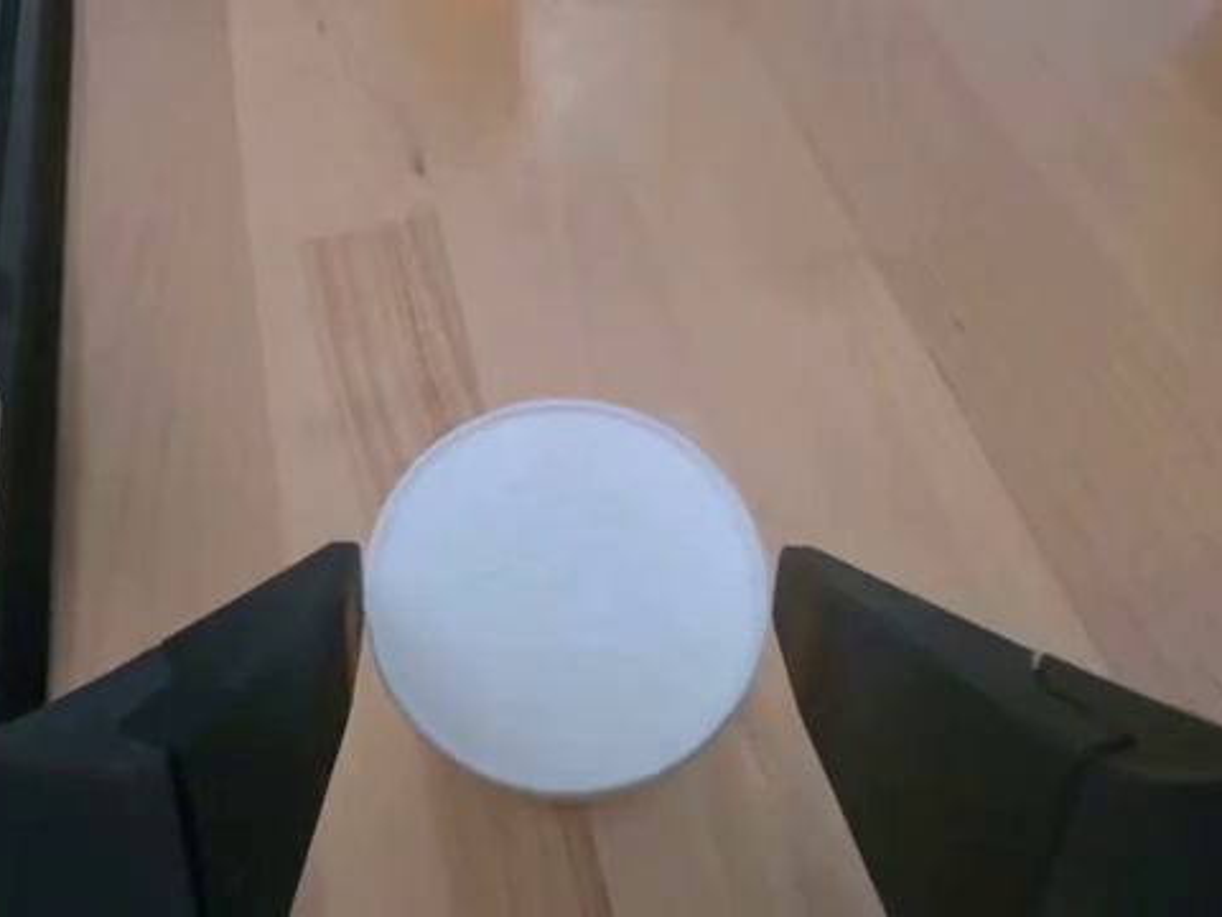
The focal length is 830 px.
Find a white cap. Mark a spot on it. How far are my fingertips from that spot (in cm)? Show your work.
Where the fingertips would meet: at (579, 603), depth ~ 10.9 cm
White cap: at (571, 615), depth ~ 10.4 cm
Ahead = object depth - fingertip depth = 10.4 - 10.9 = -0.5 cm
Right of the fingertips ~ -0.1 cm
Down from the fingertips ~ 0.1 cm
Straight-line distance = sqrt(ahead**2 + right**2 + down**2) = sqrt((-0.5)**2 + (-0.1)**2 + 0.1**2) = 0.5 cm
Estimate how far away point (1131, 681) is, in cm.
14.7
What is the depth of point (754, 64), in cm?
21.9
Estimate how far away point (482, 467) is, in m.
0.111
